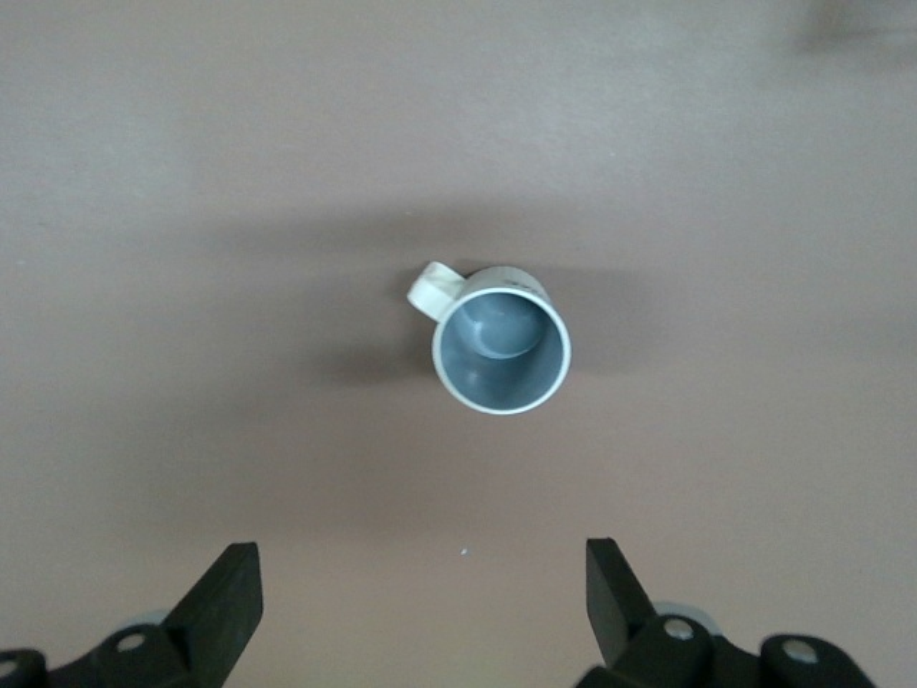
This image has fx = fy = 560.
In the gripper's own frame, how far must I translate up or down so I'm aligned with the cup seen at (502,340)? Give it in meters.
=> It's 0.033 meters up in the gripper's frame.
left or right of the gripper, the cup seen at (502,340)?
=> Right.
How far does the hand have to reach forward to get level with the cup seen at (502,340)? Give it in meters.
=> Roughly 0.269 meters ahead of the tips.
